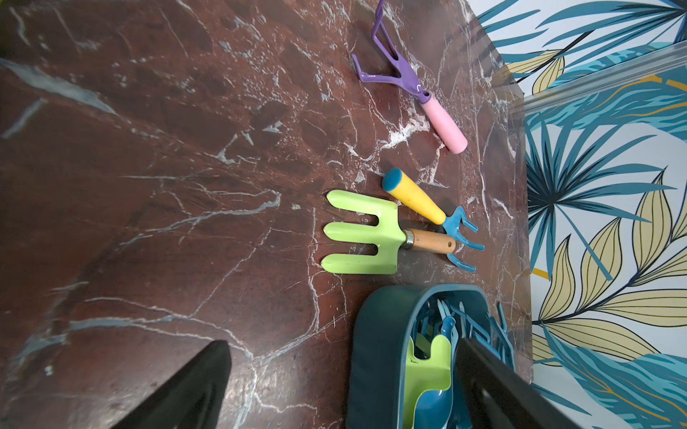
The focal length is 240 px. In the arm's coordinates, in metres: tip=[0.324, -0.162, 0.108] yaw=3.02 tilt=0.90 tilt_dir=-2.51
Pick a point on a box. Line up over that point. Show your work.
Box: pixel (375, 334)
Spot straight below the gripper: (251, 304)
Gap right in the image: about 0.082 m
Gap up in the image: about -0.028 m
Image right, in the arm's axes = (cos(yaw), sin(yaw)) = (cos(3.02), sin(3.02)) = (-0.993, 0.121)
Image up, in the arm's axes = (-sin(yaw), cos(yaw)) = (-0.121, -0.993)
Move = gap right * image right + gap up * image up = 0.082 * (-0.993, 0.121) + (-0.028) * (-0.121, -0.993) = (-0.078, 0.038) m
New position = tip + move = (0.324, -0.162) + (-0.078, 0.038) = (0.246, -0.124) m
Distance to move = sqrt((-0.078)^2 + 0.038^2) = 0.087 m
Lined up to begin with (within 0.02 m)? 0.087 >= 0.02, so no
